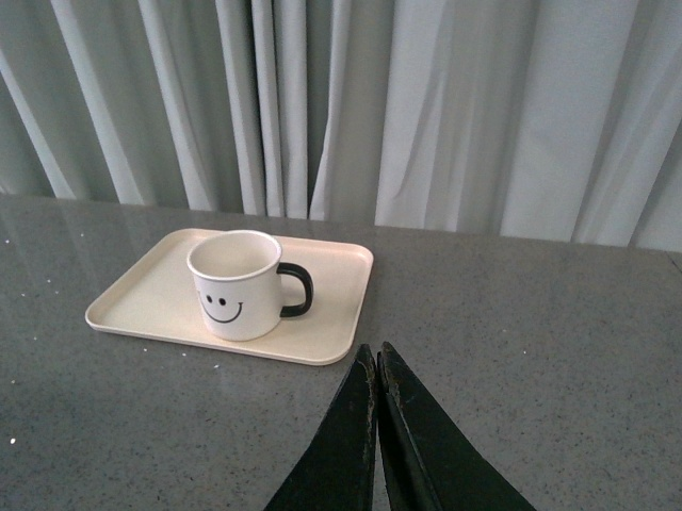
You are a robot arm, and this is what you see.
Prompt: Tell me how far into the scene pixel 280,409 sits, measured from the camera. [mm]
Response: 377

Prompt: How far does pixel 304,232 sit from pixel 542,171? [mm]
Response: 349

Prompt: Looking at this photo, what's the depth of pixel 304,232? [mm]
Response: 661

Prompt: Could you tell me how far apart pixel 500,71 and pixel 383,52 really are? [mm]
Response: 147

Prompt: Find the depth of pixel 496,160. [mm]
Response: 591

